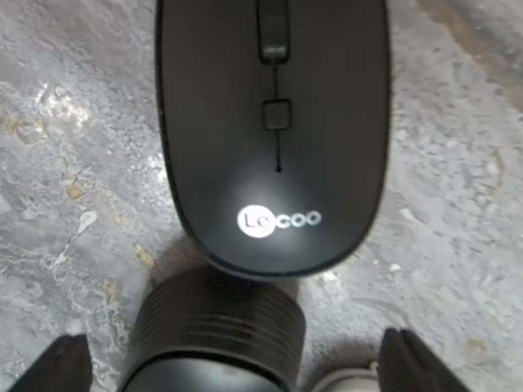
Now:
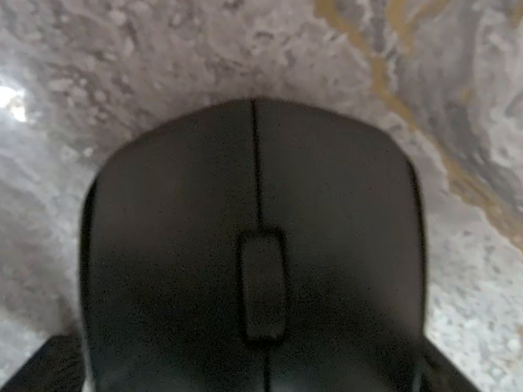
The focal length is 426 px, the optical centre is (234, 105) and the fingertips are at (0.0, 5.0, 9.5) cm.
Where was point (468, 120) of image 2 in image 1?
out of view
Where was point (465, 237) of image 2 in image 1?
[435, 53]
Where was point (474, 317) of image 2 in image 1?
[453, 136]
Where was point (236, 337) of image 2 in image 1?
[255, 56]
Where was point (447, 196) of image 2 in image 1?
[415, 13]
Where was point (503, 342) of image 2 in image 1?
[482, 165]
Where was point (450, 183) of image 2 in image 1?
[416, 1]
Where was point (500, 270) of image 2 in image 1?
[469, 88]
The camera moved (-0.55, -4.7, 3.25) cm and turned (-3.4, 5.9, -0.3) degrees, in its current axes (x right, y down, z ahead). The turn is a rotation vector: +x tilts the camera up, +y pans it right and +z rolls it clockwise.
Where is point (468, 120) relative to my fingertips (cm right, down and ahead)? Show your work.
In image 1: out of view, so can't triangulate
Estimated depth ≈ 7.8 cm
Right of the camera = (x − centre x) × depth ÷ focal length = (468 − 234) × 7.8 ÷ 426 = 4.3 cm
Down from the camera = (y − centre y) × depth ÷ focal length = (120 − 105) × 7.8 ÷ 426 = 0.3 cm
Offset = (right, down, depth) − fingertips = (4.3, 0.3, 7.8) − (0.0, 5.0, 9.5) = (4.3, -4.7, -1.7) cm
Is that point where the fingertips would close? no
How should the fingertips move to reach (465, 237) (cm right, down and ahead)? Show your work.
In image 1: (435, 53)
Lens distortion: small
Without the rotation = (435, 53) rotated by (3.4, -5.9, 0.3) degrees = (385, 31)
Shift in y = 31 − 237 = -206 px
Pixels from centre = 31 − 105 = -74 px
Depth = (focal length × move down − pixels from centre × move ahead) ÷ shift = (426 × (-4.7) − (-74) × 3.25) ÷ (-206) = (-2002.2 − (-240.5)) ÷ (-206) = -1761.7 ÷ (-206) = 8.6 cm
Right of the camera ≈ 4.7 cm
Down from the camera ≈ 2.5 cm
Offset = (right, down, depth) − fingertips = (4.7, 2.5, 8.6) − (0.0, 5.0, 9.5) = (4.7, -2.5, -0.9) cm
Is that point where the fingertips would close? no
